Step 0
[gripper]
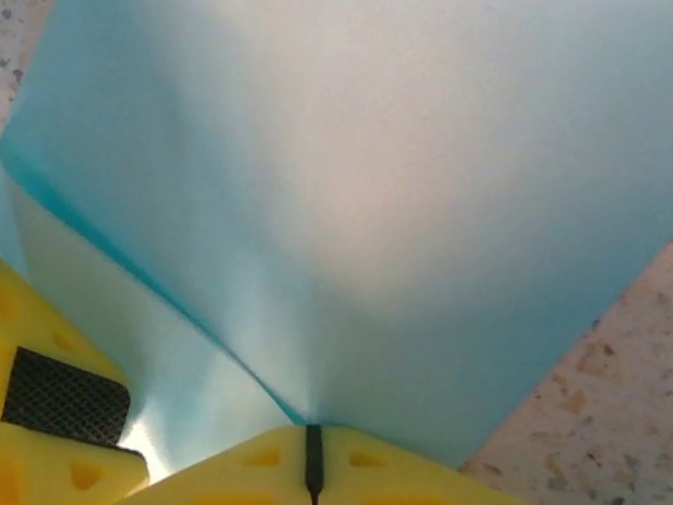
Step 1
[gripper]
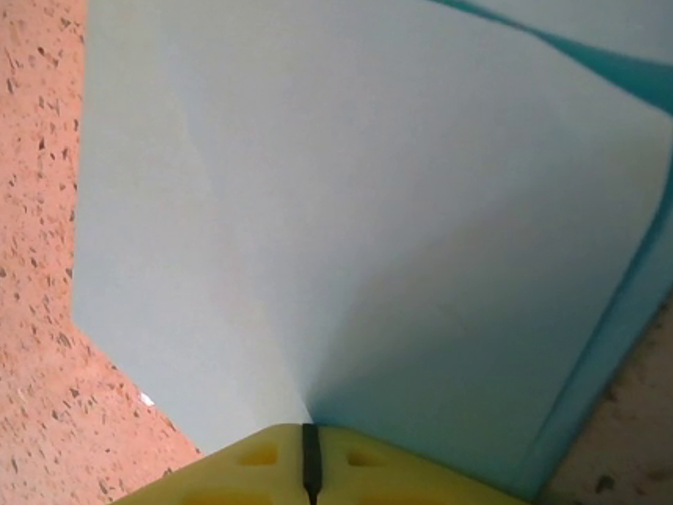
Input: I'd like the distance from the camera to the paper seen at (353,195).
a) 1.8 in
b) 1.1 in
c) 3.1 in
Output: c
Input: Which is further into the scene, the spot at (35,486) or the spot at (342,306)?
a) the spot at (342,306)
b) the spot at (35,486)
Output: b
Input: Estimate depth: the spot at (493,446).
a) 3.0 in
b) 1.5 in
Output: a
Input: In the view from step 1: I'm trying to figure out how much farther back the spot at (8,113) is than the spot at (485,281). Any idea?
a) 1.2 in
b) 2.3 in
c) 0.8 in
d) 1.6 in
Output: b
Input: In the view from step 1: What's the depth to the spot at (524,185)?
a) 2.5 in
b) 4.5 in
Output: a
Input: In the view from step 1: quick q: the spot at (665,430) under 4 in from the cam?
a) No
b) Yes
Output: b
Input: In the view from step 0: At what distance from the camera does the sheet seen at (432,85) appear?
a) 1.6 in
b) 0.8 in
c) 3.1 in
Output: c
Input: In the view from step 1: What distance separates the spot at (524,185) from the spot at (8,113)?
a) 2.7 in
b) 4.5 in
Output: b
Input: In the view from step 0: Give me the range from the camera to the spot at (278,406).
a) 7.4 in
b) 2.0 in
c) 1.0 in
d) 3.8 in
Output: d
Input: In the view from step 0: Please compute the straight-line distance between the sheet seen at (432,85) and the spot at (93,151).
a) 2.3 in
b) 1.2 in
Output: a
